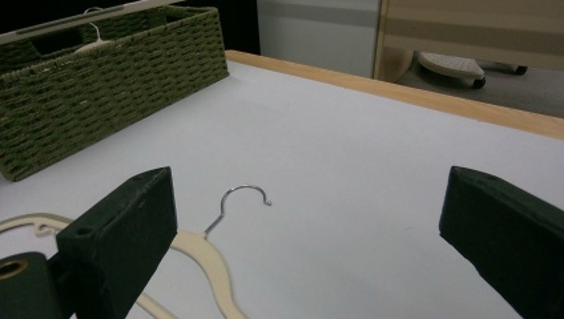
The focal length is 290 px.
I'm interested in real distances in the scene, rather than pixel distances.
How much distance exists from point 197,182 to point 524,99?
6.057 feet

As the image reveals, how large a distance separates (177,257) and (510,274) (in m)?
0.247

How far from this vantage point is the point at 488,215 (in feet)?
0.243

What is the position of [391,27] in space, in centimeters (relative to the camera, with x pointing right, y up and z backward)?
(52.5, 62.9, -137.0)

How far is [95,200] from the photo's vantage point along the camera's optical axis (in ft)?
1.069

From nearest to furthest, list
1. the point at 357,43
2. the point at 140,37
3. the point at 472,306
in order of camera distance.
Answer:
the point at 472,306, the point at 140,37, the point at 357,43

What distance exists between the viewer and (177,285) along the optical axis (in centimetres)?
23.7

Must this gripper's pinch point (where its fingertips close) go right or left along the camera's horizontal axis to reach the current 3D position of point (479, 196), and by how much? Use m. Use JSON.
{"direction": "right", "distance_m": 0.044}

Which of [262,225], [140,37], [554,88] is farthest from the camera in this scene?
[554,88]

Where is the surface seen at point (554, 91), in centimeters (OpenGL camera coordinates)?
(146.8, 36.7, -154.8)

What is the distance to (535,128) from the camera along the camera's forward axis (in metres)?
0.387

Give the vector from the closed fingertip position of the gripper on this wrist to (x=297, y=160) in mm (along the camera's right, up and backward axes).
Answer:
(10, 5, -237)

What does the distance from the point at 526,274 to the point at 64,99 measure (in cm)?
46.3

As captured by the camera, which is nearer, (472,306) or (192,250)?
(472,306)

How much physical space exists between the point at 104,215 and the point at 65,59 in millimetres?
398

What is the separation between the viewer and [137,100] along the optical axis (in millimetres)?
443

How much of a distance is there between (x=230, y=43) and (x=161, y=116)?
107.4 cm

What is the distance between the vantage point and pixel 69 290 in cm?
5.7

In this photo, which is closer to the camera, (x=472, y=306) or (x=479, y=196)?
(x=479, y=196)

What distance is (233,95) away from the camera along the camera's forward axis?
0.502 meters

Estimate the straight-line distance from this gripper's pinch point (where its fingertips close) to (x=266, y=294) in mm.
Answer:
151

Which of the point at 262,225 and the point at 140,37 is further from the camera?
the point at 140,37

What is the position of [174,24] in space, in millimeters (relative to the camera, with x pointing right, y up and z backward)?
(-166, 210, -448)

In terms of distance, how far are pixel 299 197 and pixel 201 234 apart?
10.4 centimetres

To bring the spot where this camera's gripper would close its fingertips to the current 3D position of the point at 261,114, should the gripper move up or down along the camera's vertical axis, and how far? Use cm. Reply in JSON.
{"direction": "up", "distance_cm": 7.4}

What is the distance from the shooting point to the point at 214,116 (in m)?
0.450

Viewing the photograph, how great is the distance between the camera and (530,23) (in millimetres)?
1062
